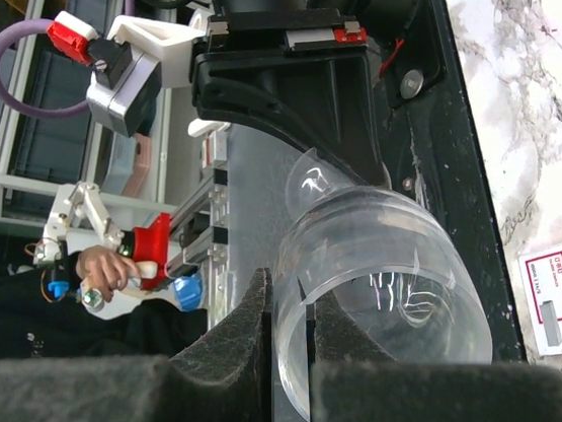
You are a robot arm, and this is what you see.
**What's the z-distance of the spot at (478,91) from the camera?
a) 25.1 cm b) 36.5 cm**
b

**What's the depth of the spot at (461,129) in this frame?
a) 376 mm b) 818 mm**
a

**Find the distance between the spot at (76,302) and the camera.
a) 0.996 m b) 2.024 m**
a

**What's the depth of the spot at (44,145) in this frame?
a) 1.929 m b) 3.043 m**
a

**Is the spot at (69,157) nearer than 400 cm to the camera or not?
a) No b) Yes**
b

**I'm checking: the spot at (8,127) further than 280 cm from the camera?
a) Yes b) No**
b

